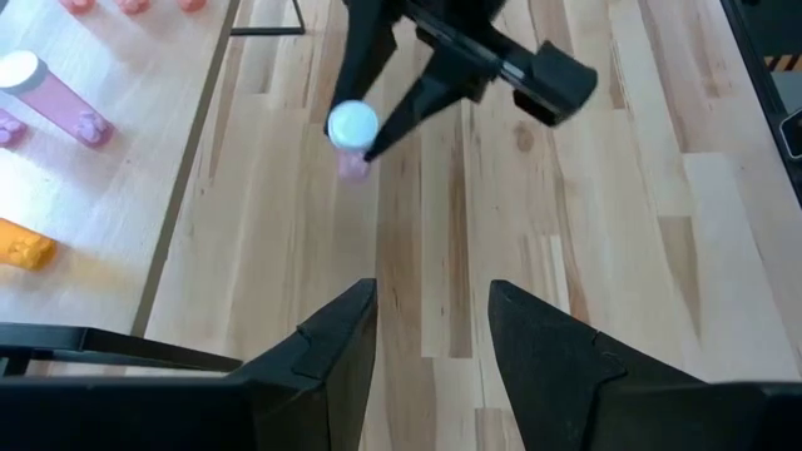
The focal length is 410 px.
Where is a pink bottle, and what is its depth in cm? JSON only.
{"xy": [29, 82], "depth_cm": 23.1}
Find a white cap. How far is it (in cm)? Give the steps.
Position in the image: (352, 118)
Edges: (327, 126), (377, 126)
Apparent size = 377 − 327 = 50 px
True size ≈ 2.7 cm
Depth = focal length × true size ÷ apparent size = 410 × 2.7 ÷ 50 = 22.1 cm
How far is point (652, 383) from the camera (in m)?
0.058
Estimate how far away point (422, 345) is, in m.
0.355
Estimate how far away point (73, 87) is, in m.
0.291
